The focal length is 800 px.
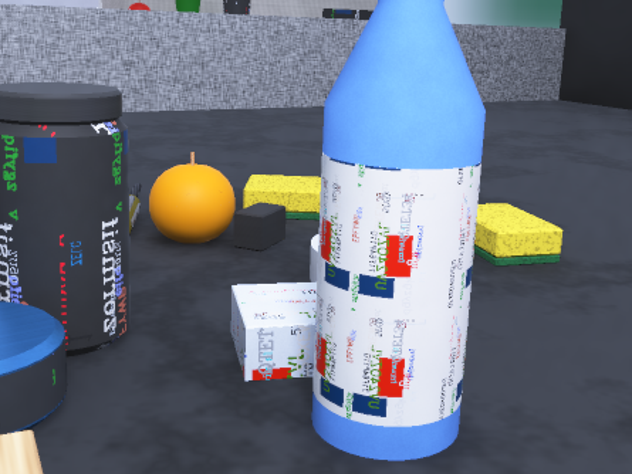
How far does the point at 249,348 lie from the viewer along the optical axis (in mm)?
388

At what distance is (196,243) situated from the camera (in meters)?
0.612

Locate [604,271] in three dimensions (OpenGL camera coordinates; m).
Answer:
(0.212, -0.026, -0.586)

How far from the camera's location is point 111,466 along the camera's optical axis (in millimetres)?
319

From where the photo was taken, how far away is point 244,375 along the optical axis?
0.391m

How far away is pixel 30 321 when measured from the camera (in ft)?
1.199

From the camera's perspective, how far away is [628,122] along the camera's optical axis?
5.001 feet

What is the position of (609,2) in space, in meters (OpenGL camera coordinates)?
(0.668, 0.533, -1.779)

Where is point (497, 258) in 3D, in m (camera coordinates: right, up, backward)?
(0.134, -0.016, -0.588)

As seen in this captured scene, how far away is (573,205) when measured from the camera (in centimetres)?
80.0

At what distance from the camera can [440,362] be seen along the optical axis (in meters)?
0.323

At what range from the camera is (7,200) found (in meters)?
0.387
